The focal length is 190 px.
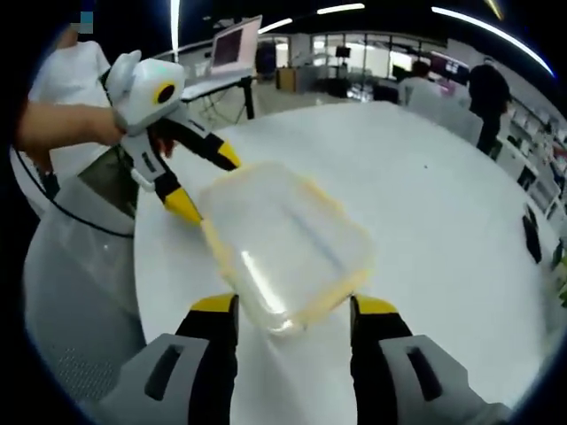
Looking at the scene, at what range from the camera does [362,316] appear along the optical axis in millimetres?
78

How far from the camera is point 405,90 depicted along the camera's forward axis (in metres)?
1.413

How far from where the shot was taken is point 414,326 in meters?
0.140

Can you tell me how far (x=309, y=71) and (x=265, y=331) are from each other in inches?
207.66

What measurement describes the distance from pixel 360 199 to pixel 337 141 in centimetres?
20.9

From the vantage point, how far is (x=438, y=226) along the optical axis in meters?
0.228

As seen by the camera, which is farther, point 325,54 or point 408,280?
point 325,54

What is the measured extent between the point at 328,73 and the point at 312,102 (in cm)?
150.2

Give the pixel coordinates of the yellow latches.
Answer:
[332, 297]

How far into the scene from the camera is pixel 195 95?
16.15 inches

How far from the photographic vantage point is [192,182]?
328mm

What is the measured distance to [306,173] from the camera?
1.059 feet

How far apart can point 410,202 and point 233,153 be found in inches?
10.97

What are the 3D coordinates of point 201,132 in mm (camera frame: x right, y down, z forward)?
(-105, -97, 190)

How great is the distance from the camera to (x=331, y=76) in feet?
12.811

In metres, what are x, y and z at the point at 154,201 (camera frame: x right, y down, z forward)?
(-0.267, -0.025, 0.300)

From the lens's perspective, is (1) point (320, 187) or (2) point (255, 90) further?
(2) point (255, 90)

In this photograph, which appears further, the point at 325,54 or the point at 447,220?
the point at 325,54
